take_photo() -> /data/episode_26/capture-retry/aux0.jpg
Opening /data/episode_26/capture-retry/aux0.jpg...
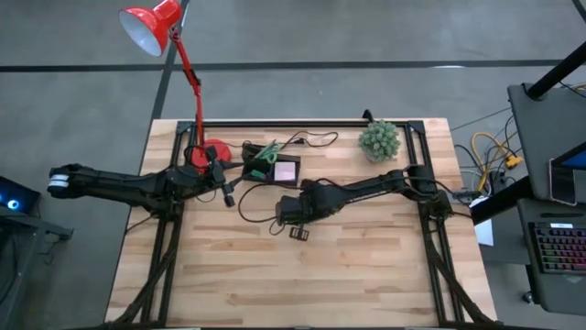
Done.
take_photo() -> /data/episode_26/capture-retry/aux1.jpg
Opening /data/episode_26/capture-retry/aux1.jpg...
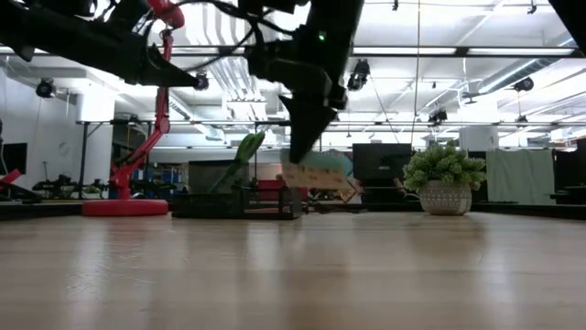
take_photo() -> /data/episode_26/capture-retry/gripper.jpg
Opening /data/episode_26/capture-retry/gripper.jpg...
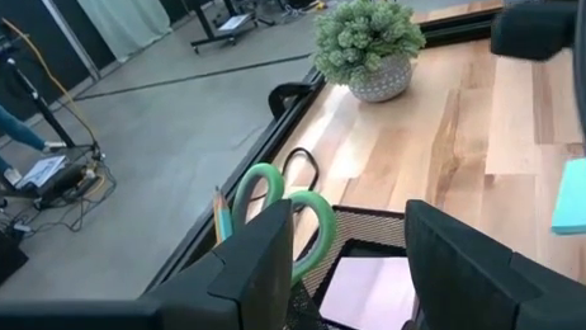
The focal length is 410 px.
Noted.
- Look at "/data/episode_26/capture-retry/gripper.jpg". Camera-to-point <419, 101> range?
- 53.9 centimetres.
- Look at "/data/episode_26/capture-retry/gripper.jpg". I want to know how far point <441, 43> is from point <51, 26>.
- 457.2 centimetres.
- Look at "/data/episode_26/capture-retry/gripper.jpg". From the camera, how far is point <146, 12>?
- 489.6 centimetres.
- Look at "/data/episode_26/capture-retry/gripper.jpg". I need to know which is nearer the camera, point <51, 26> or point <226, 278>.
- Point <226, 278>.
